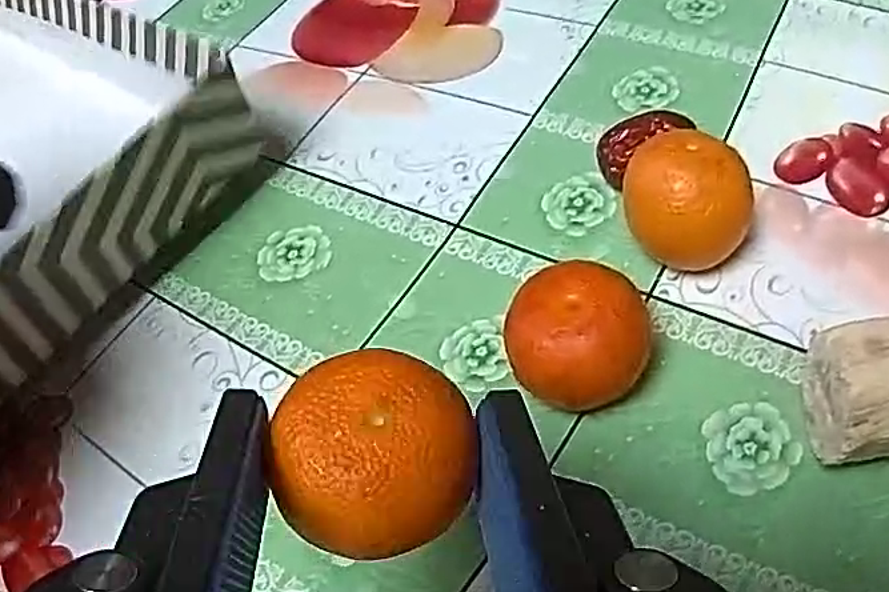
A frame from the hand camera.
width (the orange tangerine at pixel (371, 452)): 0.029 m
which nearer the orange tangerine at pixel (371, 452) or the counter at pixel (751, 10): The orange tangerine
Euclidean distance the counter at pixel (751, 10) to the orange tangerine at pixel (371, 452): 0.224 m
